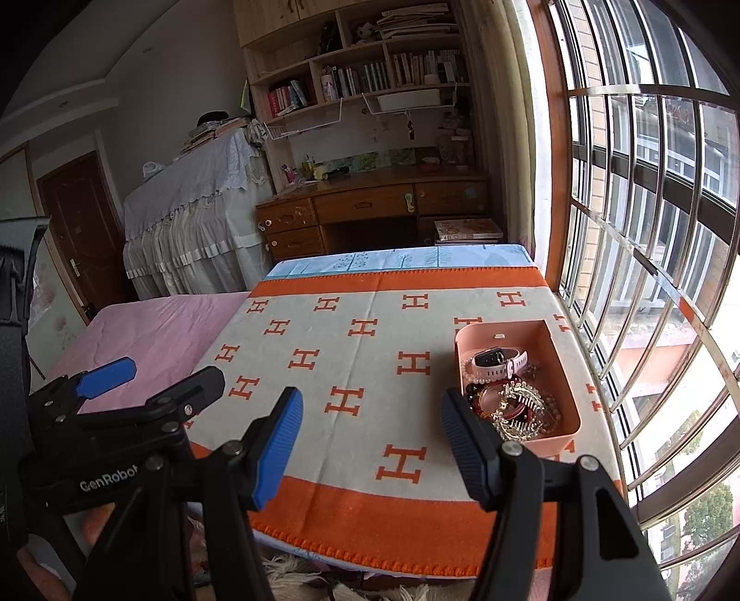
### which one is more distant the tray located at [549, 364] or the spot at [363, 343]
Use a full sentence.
Looking at the tray located at [549, 364] and the spot at [363, 343], the one further back is the spot at [363, 343].

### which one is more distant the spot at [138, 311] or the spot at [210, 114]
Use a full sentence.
Looking at the spot at [138, 311] and the spot at [210, 114], the one further back is the spot at [210, 114].

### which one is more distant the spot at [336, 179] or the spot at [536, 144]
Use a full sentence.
Looking at the spot at [336, 179] and the spot at [536, 144], the one further back is the spot at [336, 179].

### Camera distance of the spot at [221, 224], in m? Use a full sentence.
The spot at [221, 224] lies at roughly 1.369 m from the camera.

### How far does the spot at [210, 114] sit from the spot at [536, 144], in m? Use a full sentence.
As the crow flies, the spot at [536, 144] to the spot at [210, 114] is 1.892 m.

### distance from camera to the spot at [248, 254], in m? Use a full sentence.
From where the picture was taken, the spot at [248, 254] is about 1.481 m away.

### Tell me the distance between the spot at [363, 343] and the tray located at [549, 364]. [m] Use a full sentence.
Measured point to point, the spot at [363, 343] and the tray located at [549, 364] are 0.279 m apart.

